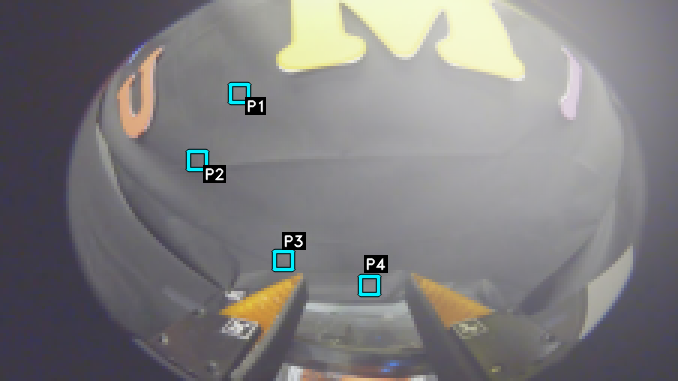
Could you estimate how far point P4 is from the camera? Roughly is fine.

around 84 centimetres

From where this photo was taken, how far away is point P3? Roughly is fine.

around 73 centimetres

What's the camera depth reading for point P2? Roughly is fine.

around 38 centimetres

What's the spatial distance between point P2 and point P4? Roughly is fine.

around 92 centimetres

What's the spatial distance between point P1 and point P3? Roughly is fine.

around 69 centimetres

